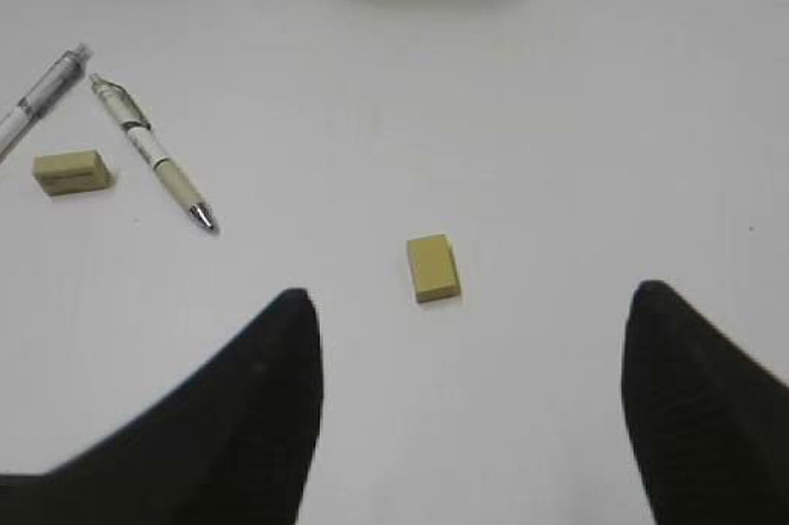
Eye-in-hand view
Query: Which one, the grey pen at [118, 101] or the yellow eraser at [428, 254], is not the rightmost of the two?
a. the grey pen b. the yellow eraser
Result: a.
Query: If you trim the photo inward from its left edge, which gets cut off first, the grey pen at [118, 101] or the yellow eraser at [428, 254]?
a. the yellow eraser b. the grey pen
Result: b.
